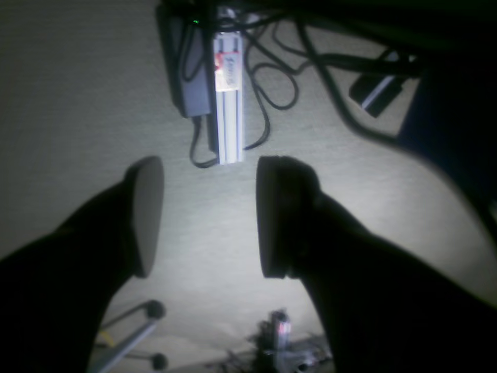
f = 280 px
Guess the length of the metal rail.
Answer:
I make the metal rail about 286 millimeters.
The metal rail — how wide is it in reality?
Answer:
roughly 58 millimeters
Camera-to-metal rail range?
Answer:
Close to 613 millimeters.
